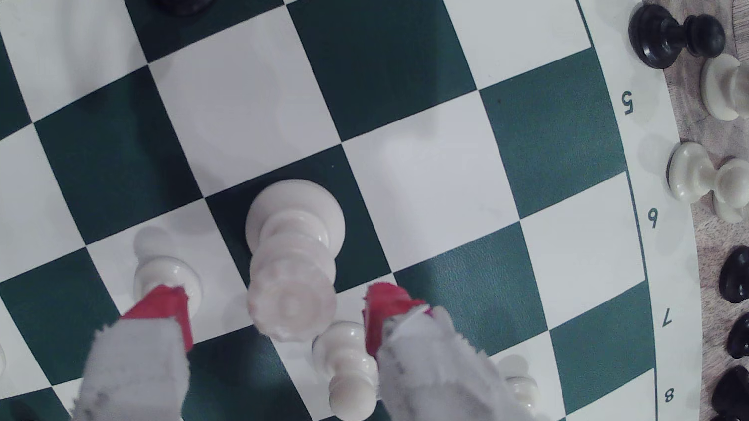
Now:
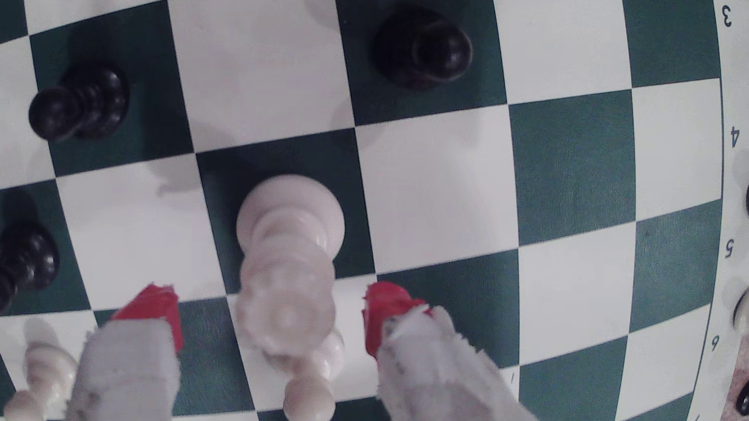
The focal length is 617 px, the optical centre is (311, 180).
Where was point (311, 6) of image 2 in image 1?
out of view
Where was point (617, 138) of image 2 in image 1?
[427, 10]
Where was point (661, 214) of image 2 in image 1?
[517, 81]
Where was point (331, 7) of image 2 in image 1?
out of view
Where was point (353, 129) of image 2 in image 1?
[151, 70]
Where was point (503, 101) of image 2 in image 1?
[285, 6]
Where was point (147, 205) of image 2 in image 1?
[11, 180]
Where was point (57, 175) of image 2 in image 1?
out of view
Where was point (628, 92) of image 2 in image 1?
out of view
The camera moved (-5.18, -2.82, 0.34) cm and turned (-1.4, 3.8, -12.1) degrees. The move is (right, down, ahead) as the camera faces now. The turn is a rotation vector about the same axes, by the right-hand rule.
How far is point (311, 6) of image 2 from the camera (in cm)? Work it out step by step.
Match in image 1: out of view, so can't triangulate
Depth: about 13.3 cm
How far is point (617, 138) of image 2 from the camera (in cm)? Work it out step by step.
Match in image 1: (427, 10)
Lens distortion: too large to triangulate
Depth: about 14.1 cm
